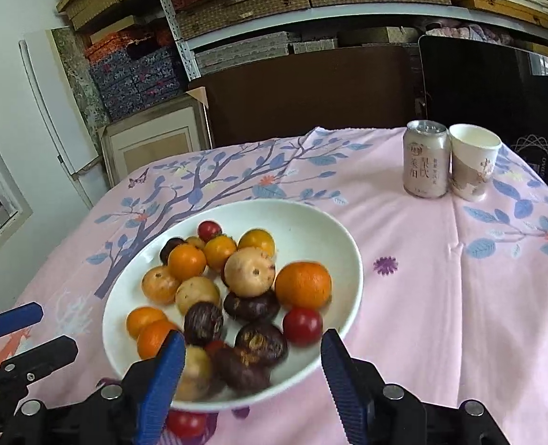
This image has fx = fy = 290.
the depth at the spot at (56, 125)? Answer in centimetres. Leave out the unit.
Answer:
109.7
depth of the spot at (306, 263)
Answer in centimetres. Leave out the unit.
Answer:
23.2
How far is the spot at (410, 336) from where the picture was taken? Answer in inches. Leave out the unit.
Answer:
8.1
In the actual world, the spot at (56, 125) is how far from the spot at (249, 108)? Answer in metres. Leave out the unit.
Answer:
0.968
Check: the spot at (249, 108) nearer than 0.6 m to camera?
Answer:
no
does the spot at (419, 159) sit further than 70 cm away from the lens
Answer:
no
